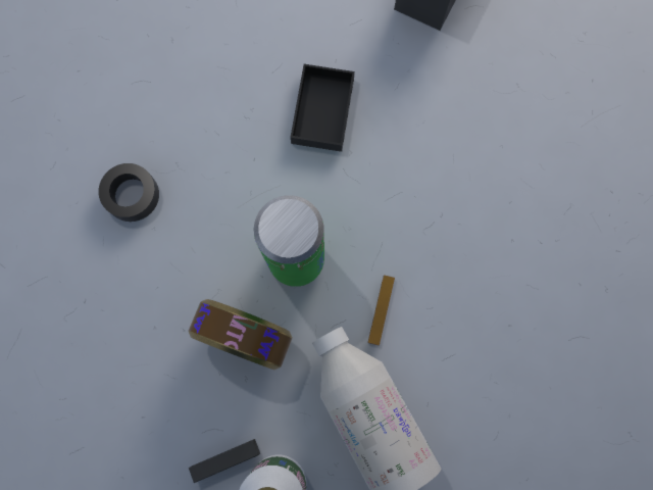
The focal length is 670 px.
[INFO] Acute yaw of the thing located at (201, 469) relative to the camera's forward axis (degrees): 67
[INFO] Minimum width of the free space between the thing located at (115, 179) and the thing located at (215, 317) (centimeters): 10.9
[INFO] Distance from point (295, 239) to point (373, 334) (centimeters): 15.6
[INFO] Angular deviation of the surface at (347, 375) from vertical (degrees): 58
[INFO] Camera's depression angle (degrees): 79
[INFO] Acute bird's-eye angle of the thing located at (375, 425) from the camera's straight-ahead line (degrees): 29
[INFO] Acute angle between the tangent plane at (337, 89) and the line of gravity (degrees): 90
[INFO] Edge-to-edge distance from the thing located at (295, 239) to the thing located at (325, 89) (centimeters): 8.5
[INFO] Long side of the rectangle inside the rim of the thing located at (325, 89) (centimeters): 7.2
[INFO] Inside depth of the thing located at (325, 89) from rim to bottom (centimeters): 1.6
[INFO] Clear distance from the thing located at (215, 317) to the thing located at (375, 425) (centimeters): 1.8
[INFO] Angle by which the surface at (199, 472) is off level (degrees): 0
